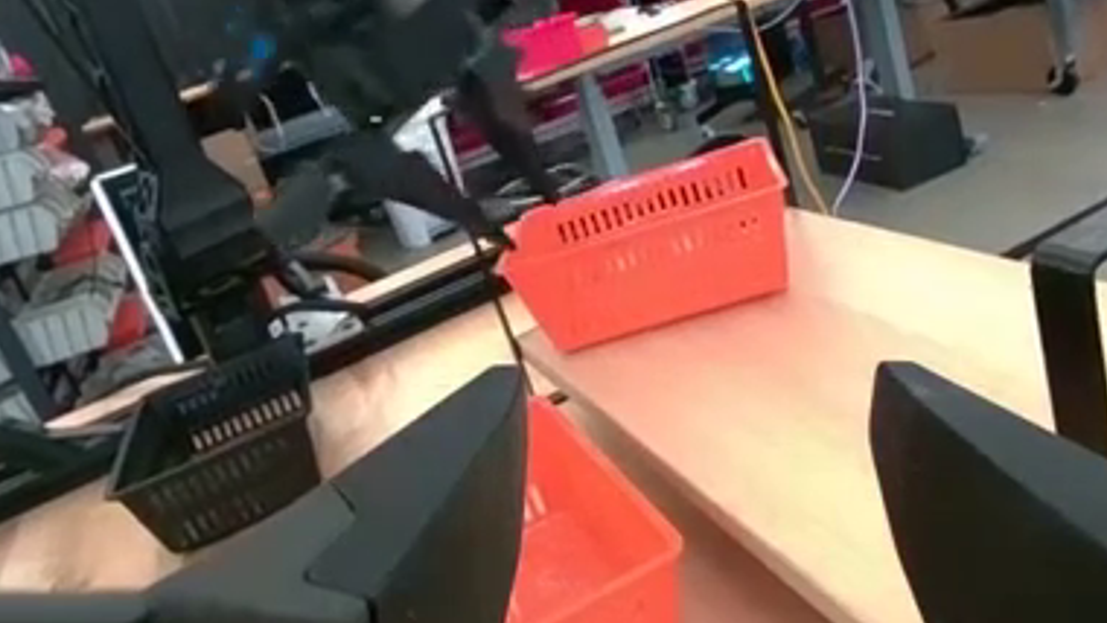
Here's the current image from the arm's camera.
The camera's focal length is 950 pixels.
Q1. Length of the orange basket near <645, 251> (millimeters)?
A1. 141 millimeters

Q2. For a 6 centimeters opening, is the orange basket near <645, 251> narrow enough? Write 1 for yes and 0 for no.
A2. 0

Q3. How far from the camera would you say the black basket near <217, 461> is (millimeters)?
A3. 499 millimeters

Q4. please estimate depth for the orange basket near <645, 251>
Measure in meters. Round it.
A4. 0.48 meters

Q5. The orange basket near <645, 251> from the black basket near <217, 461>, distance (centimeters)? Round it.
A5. 25 centimeters

